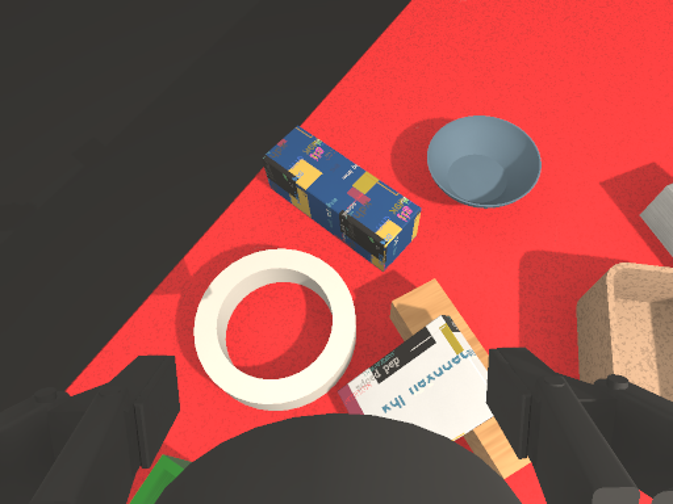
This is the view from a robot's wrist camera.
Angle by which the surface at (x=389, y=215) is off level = 0 deg
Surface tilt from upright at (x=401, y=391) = 57 deg
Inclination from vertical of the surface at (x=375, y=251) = 0 deg
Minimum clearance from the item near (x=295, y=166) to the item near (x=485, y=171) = 3cm
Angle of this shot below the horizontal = 63 deg
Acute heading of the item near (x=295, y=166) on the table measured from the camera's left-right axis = 41 deg
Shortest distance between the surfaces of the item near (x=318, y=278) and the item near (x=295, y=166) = 3cm
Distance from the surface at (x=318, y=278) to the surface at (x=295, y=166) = 8cm
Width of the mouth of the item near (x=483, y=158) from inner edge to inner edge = 8cm
